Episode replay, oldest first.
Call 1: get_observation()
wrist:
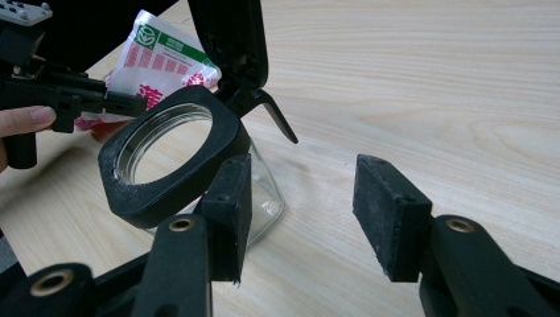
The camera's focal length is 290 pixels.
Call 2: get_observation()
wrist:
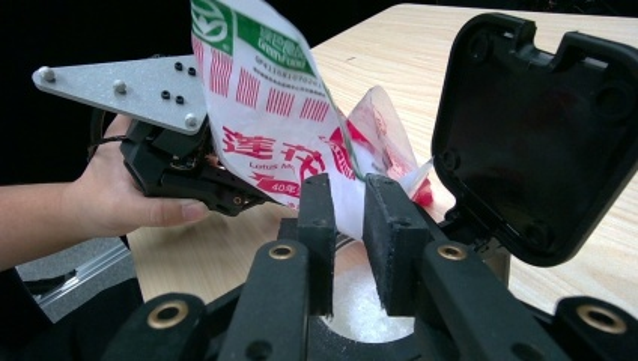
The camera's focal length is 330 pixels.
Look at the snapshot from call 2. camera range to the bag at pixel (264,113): 13.8 centimetres.
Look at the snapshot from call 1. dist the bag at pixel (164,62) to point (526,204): 31.7 centimetres.
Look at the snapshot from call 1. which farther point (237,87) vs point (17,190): Point (17,190).
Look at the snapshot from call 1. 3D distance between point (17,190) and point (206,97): 31.0 centimetres.
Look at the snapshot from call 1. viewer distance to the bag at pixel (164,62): 29.9 centimetres.
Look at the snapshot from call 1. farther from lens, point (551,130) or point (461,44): Point (461,44).
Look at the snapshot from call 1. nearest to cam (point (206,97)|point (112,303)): Point (112,303).
